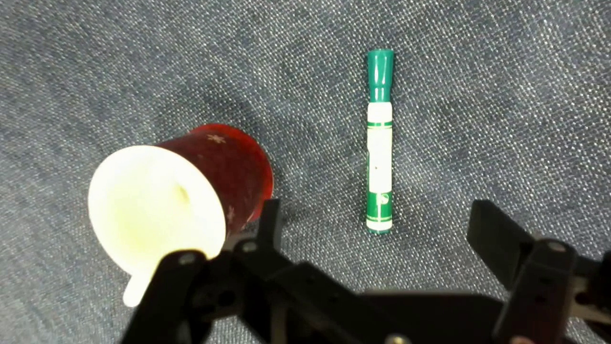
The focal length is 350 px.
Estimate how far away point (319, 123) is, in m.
0.263
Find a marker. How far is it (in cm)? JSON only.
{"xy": [380, 148], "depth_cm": 24.8}
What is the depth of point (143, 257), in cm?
22.0
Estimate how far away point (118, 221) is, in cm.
21.5
